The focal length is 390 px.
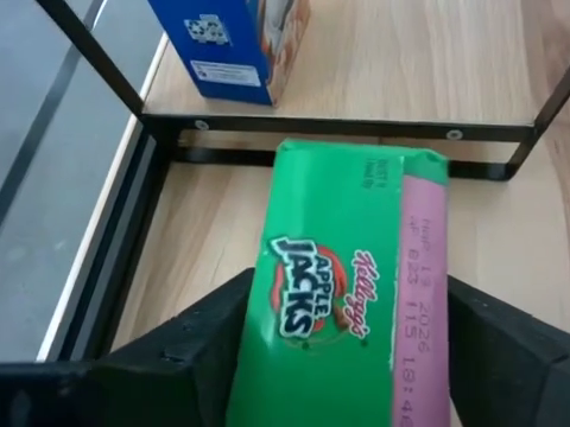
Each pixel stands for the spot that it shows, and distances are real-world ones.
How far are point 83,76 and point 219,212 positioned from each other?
5.472 ft

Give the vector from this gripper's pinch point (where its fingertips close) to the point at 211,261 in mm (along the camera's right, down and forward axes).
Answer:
(-57, 7, 110)

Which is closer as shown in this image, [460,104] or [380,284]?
[380,284]

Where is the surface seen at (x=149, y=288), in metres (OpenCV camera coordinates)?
(-0.076, 0.042, 0.219)

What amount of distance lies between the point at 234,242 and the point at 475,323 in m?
0.160

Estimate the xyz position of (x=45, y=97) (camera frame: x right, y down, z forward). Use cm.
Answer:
(-95.8, -46.5, 159.4)

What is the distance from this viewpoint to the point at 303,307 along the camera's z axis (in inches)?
2.82

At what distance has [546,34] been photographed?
0.236 m

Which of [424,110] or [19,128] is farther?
[19,128]

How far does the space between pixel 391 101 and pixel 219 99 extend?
8.7cm

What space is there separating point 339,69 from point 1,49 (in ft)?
6.965

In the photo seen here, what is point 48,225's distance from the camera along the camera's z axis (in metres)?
1.339

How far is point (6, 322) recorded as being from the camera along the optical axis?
122.4cm

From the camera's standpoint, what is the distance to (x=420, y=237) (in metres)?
0.075

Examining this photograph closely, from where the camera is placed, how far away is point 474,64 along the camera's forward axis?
0.606 feet

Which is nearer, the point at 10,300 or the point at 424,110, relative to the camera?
the point at 424,110

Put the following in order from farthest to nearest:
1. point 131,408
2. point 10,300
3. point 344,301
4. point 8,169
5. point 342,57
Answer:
point 8,169 → point 10,300 → point 342,57 → point 344,301 → point 131,408

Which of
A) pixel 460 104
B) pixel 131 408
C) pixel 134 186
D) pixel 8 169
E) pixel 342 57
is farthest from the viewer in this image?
pixel 8 169

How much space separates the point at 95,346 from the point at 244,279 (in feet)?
0.481

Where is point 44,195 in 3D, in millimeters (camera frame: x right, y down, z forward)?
(-842, -64, 1393)

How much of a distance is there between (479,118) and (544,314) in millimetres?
98

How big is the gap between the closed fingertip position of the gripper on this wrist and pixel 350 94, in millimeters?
116

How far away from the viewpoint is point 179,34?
0.165 m

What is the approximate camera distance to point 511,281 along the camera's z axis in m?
0.183

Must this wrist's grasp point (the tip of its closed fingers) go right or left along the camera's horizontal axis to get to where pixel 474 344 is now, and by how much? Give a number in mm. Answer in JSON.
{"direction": "right", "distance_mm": 22}

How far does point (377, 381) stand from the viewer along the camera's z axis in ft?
0.217

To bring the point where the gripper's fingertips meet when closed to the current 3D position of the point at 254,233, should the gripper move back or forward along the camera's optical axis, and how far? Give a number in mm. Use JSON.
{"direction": "forward", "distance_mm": 112}
